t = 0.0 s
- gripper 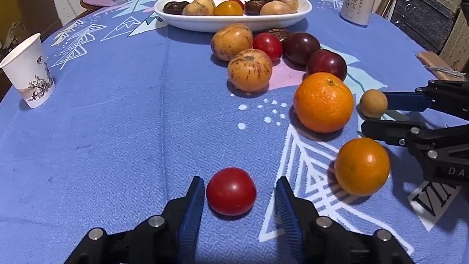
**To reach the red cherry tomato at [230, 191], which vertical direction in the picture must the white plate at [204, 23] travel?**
down

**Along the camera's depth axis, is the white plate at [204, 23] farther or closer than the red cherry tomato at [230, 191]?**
farther

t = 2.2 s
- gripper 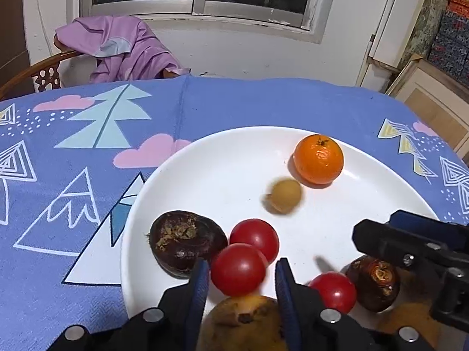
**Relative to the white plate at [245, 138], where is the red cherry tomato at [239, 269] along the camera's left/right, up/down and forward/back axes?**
0.00 m to the left, 0.09 m down, 0.10 m back

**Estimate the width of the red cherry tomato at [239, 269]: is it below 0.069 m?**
yes

